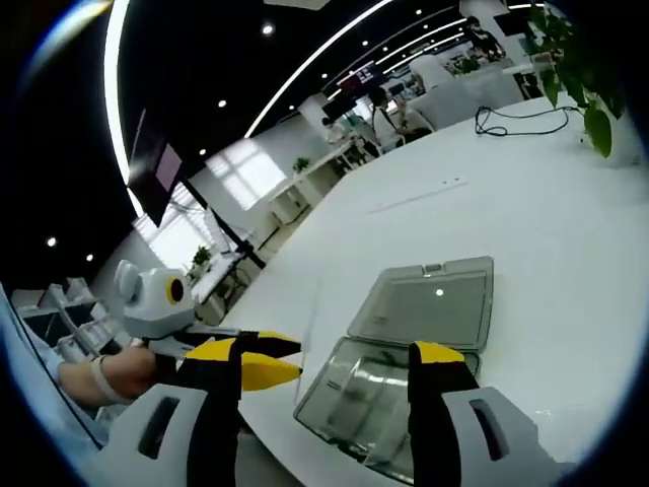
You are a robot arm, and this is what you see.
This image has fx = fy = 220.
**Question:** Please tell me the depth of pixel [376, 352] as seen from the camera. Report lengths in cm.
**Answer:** ~21.9cm.

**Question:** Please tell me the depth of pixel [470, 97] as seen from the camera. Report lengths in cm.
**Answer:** ~63.5cm.

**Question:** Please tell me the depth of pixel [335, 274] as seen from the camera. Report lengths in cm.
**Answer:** ~45.4cm.

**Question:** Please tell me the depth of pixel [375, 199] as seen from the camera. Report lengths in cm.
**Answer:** ~63.4cm.

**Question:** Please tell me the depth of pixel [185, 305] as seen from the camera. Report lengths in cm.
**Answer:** ~18.0cm.

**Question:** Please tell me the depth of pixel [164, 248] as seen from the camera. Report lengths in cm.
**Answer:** ~365.3cm.

